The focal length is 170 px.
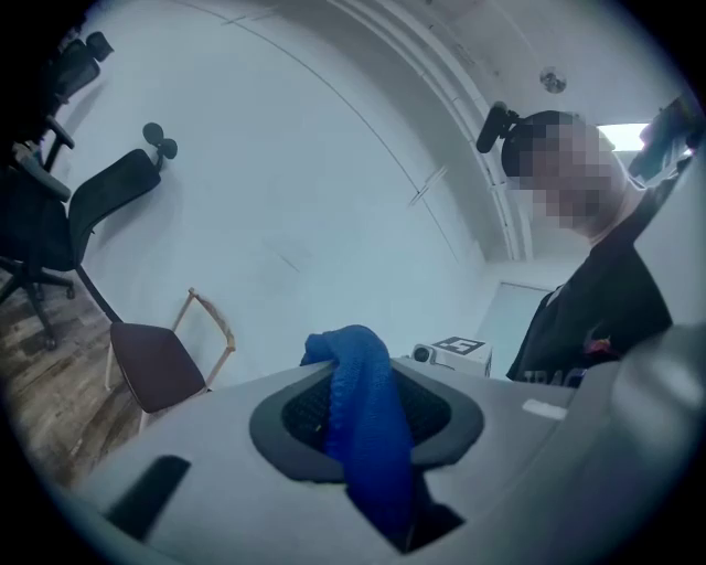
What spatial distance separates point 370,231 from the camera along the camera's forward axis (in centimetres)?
108.2

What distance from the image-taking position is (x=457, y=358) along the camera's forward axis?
6.00 inches

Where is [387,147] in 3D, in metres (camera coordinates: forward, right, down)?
(1.031, 0.234, -1.000)

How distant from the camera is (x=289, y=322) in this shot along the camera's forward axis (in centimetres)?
95.6

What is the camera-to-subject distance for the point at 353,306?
111.6 cm

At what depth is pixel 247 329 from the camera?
0.855 metres

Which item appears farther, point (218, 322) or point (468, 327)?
point (468, 327)

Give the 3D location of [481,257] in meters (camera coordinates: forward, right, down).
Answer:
(1.751, 1.535, -0.291)

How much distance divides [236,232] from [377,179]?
0.950m

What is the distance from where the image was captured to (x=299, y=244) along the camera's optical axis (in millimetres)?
913

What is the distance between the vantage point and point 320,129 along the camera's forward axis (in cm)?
82.9

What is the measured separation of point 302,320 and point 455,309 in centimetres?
154.7

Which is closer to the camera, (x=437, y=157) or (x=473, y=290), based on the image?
(x=437, y=157)

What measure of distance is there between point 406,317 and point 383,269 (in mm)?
473

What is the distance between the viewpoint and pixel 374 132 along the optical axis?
0.971m

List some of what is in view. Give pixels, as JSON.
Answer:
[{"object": "cloth", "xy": [364, 386]}]

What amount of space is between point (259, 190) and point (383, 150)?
2.930ft

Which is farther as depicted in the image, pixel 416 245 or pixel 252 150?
pixel 416 245
